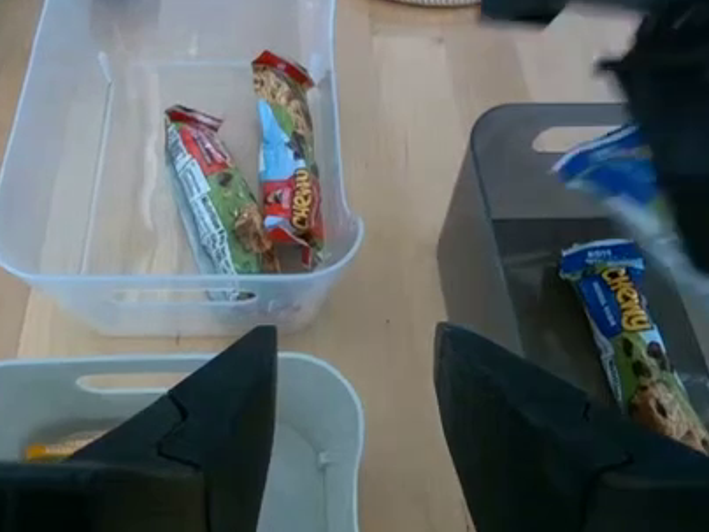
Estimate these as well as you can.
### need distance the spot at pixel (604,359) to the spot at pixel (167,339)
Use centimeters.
20.5cm

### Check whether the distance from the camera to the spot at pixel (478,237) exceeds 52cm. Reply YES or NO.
NO

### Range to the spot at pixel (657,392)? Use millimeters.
260mm

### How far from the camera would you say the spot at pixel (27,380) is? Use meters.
0.182m

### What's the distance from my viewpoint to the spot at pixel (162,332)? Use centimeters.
26.1cm

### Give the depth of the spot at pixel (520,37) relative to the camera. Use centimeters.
39.6cm

